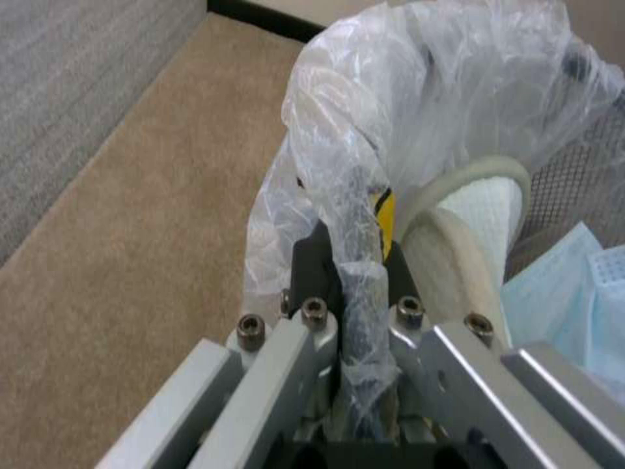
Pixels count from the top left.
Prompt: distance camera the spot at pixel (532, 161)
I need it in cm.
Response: 16.7cm

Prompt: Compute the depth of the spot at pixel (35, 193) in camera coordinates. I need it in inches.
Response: 19.3in

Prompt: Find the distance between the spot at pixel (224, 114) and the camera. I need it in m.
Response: 0.685m

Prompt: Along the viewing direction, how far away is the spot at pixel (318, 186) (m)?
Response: 0.113m

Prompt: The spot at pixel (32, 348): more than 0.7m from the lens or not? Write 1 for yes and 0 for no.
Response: 0

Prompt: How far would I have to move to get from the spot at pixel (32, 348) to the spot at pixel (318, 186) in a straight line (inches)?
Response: 17.2in

